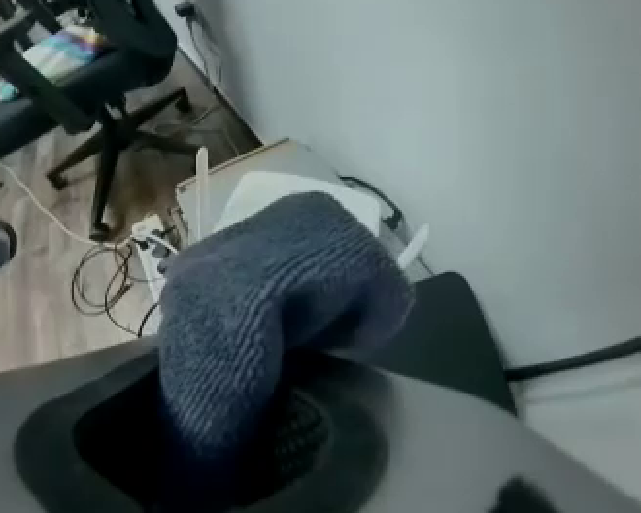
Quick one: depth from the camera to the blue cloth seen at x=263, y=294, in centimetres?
About 6.4 centimetres.
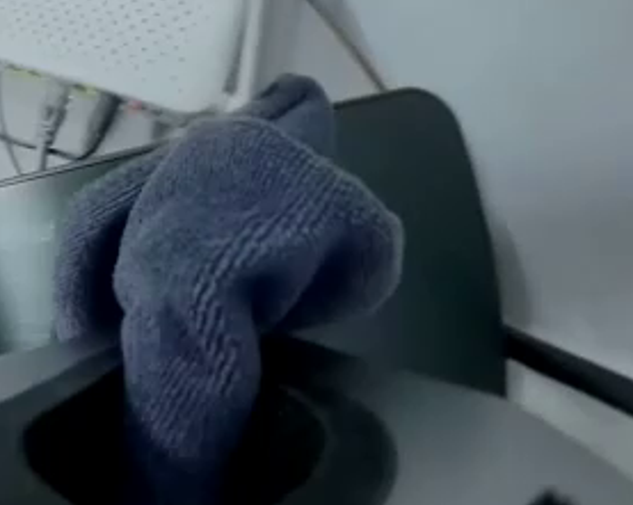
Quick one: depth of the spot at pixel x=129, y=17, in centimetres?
About 10.5 centimetres.
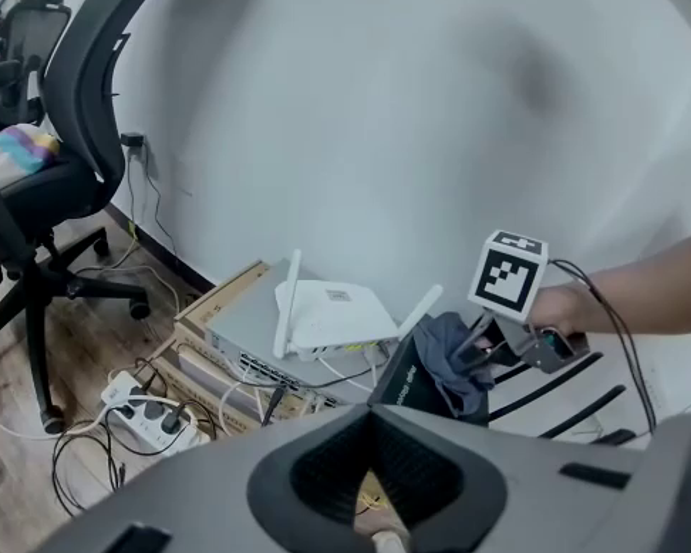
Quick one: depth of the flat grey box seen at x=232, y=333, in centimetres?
About 24.5 centimetres.
